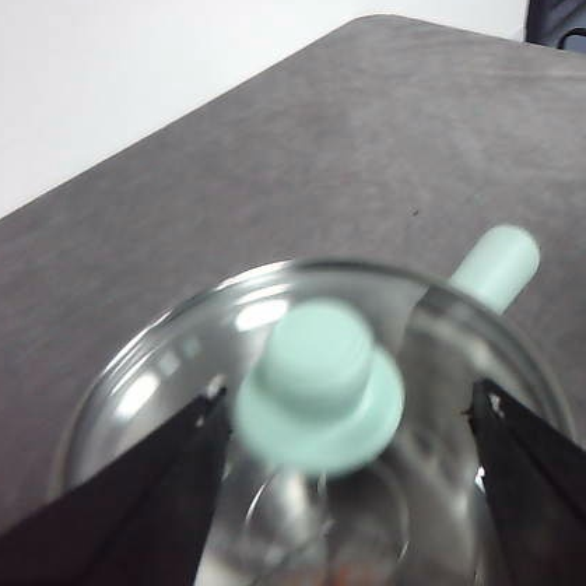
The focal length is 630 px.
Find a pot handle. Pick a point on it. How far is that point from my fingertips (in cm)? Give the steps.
Where the fingertips would meet: pixel (355, 403), depth ≈ 12.3 cm
Pot handle: pixel (499, 265), depth ≈ 29.9 cm
Forward = object depth - fingertip depth = 29.9 - 12.3 = 17.6 cm
Right of the fingertips ≈ 6.9 cm
Down from the fingertips ≈ -2.3 cm
Straight-line distance = √(forward² + right² + down²) = √(17.6² + 6.9² + (-2.3)²) = 19.0 cm
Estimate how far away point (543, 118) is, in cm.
64.1
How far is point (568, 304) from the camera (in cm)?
44.4
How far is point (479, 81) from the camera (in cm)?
70.5
